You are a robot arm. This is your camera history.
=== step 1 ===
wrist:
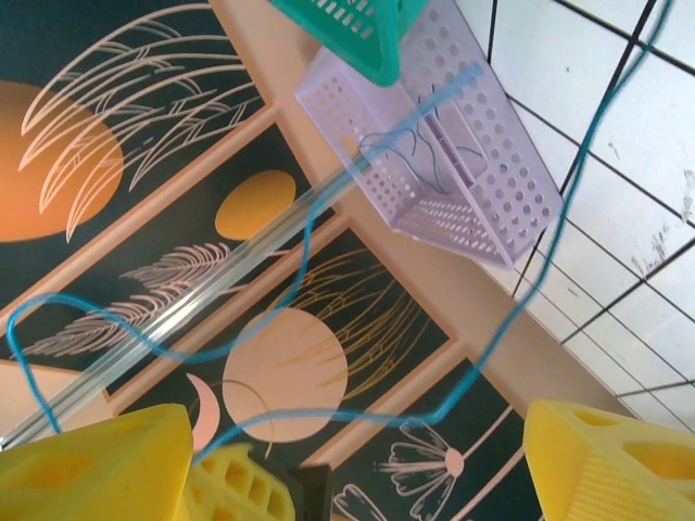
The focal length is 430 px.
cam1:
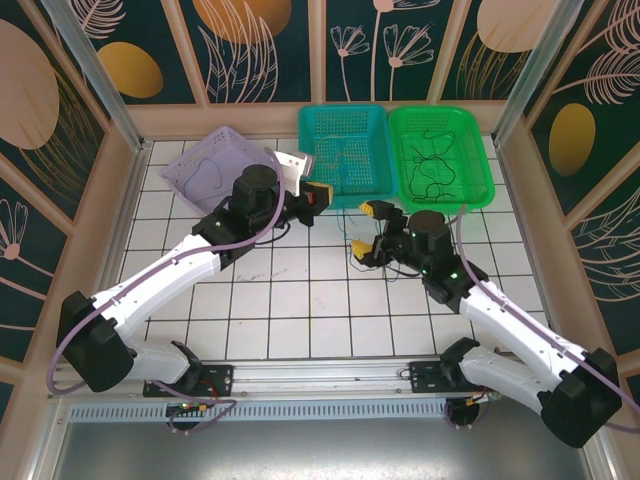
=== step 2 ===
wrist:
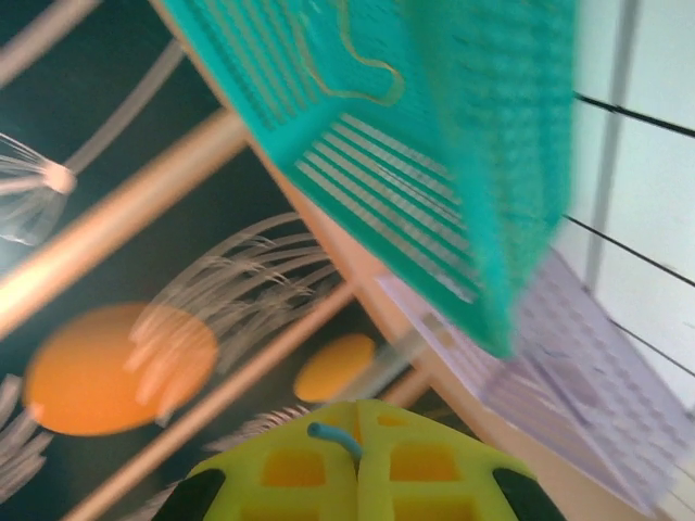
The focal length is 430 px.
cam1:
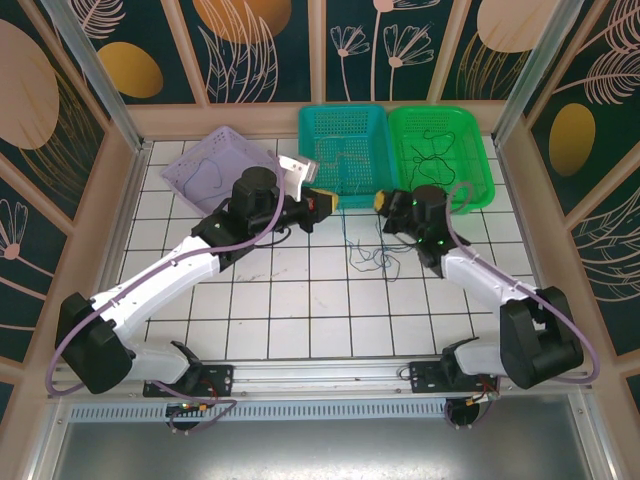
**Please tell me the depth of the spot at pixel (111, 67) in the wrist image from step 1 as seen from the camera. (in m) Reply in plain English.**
0.497 m, roughly.

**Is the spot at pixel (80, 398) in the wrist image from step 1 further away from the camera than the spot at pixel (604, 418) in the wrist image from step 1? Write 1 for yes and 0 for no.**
1

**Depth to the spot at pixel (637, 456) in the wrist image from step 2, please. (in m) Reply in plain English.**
Roughly 0.328 m.

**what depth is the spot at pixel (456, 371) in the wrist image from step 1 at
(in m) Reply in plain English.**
That's 0.755 m.

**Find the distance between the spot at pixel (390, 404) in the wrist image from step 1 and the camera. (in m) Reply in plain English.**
It's 0.762 m away.

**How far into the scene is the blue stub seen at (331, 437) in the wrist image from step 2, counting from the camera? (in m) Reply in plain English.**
Close to 0.073 m.

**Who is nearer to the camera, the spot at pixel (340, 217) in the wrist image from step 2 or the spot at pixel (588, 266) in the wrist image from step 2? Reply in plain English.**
the spot at pixel (588, 266) in the wrist image from step 2

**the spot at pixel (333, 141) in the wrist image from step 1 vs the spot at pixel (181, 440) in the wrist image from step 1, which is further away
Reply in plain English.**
That's the spot at pixel (333, 141) in the wrist image from step 1.

